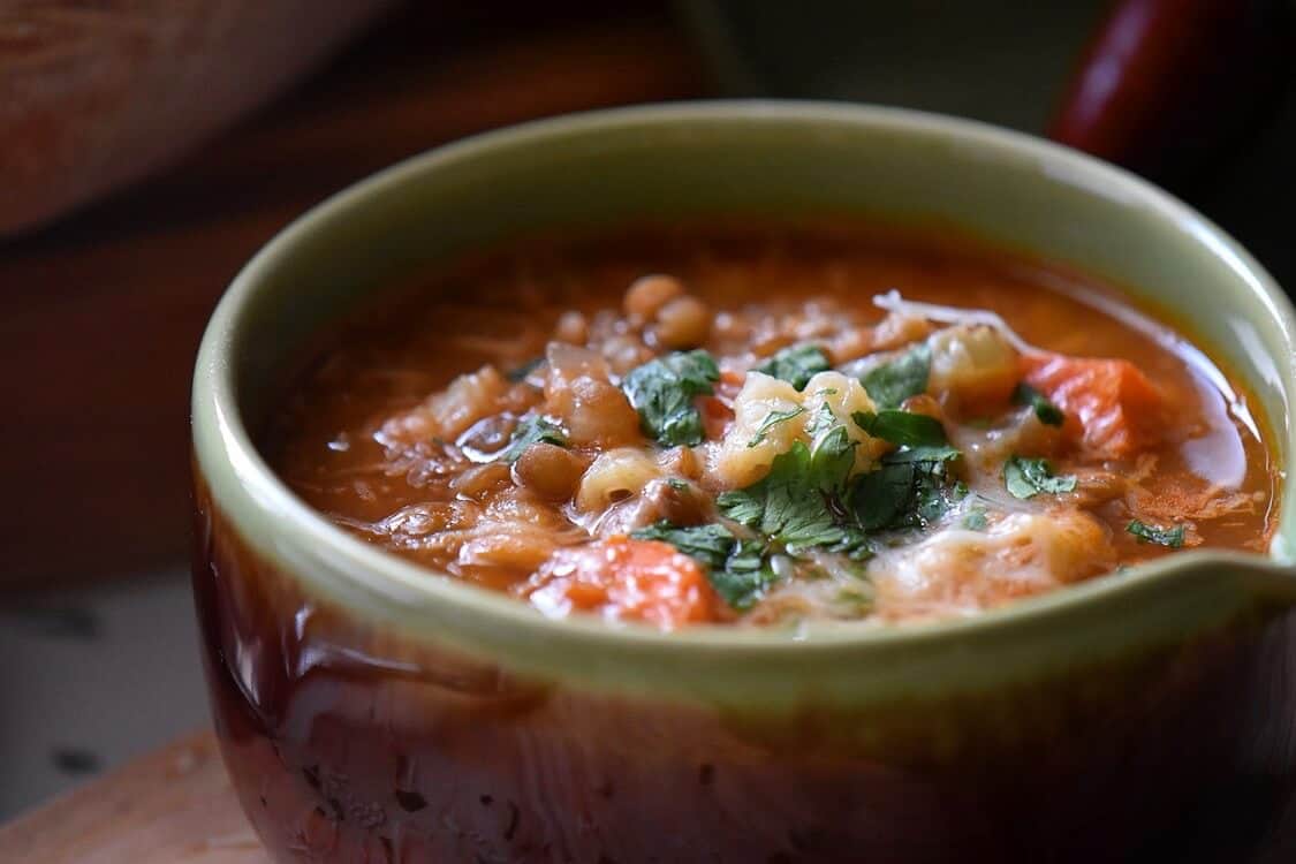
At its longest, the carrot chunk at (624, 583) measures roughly 18 mm.
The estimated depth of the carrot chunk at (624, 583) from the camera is 252 mm.
